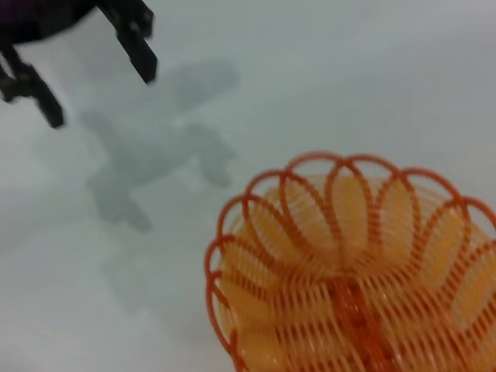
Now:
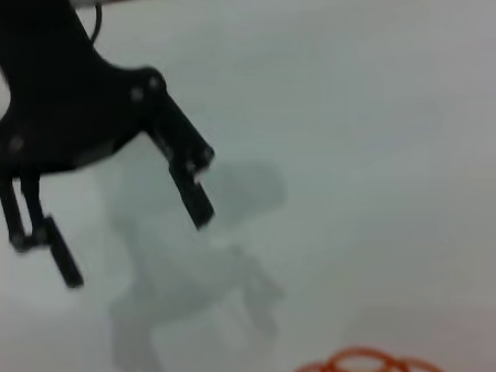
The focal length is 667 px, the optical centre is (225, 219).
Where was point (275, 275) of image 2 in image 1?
[231, 139]
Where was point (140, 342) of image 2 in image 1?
[117, 200]
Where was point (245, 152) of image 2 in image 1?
[201, 53]
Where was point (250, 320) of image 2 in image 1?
[210, 173]
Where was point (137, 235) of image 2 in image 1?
[109, 126]
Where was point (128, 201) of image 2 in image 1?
[100, 102]
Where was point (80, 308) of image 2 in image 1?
[63, 183]
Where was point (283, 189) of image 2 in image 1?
[235, 76]
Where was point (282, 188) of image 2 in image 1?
[234, 75]
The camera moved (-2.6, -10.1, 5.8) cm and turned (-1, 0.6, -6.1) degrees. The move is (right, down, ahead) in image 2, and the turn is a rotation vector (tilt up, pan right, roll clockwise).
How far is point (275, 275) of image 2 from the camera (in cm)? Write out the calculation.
Match in image 1: (231, 139)
Lens distortion: small
With the camera's turn undone = (231, 139) rotated by (1, -0.6, 6.1) degrees = (233, 128)
Parallax in y = 128 − 275 = -147 px
Pixels from centre = 128 − 219 = -91 px
Depth = (focal length × move down − pixels from centre × move ahead) ÷ parallax = (667 × (-10.1) − (-91) × 5.8) ÷ (-147) = (-6736.7 − (-527.8)) ÷ (-147) = -6208.9 ÷ (-147) = 42.2 cm
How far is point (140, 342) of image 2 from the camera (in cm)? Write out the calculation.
Match in image 1: (117, 200)
Lens distortion: small
With the camera's turn undone = (117, 200) rotated by (1, -0.6, 6.1) degrees = (113, 177)
Parallax in y = 177 − 342 = -165 px
Pixels from centre = 177 − 219 = -42 px
Depth = (focal length × move down − pixels from centre × move ahead) ÷ parallax = (667 × (-10.1) − (-42) × 5.8) ÷ (-165) = (-6736.7 − (-243.6)) ÷ (-165) = -6493.1 ÷ (-165) = 39.4 cm
